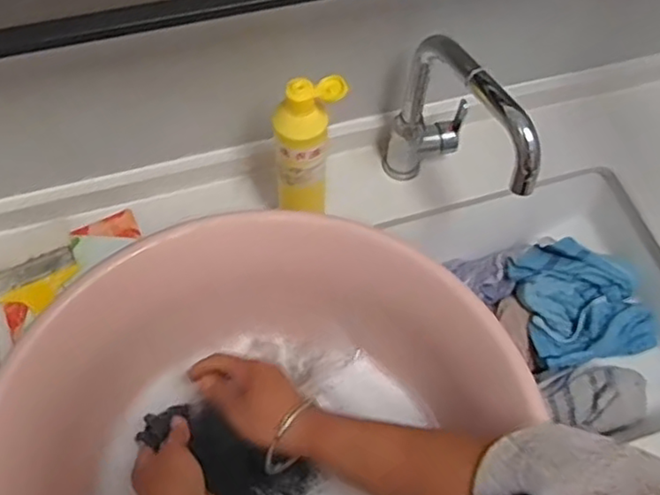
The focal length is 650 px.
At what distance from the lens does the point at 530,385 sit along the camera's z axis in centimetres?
50.3

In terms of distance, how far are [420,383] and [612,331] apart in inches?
11.64

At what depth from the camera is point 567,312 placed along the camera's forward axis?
2.679 feet

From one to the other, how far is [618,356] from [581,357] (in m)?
0.069

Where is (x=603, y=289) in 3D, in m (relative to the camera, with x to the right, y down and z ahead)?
(0.346, 0.053, 0.811)

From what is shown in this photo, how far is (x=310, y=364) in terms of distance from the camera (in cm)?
66.3

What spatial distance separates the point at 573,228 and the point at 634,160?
15.6cm

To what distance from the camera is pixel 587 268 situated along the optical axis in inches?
31.56

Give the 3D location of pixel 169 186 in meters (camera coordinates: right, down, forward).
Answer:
(-0.197, -0.074, 0.807)

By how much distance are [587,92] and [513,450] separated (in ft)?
2.172

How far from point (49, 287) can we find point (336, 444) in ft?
1.301

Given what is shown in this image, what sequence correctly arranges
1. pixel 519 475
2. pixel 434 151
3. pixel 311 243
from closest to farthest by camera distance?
pixel 519 475 < pixel 311 243 < pixel 434 151

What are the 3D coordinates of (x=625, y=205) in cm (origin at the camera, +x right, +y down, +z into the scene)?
(37.5, -5.3, 81.4)

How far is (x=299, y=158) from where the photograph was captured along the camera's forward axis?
628mm

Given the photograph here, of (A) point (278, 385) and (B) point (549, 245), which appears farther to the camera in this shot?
(B) point (549, 245)

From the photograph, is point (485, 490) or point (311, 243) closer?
point (485, 490)

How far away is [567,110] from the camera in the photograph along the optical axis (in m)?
0.933

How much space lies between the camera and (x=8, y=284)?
711 millimetres

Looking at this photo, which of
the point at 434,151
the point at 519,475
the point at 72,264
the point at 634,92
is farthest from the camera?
the point at 634,92

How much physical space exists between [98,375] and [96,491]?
0.098 metres

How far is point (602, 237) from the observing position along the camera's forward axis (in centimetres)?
86.9

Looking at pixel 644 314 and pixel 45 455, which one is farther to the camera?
pixel 644 314

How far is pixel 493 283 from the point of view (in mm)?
836
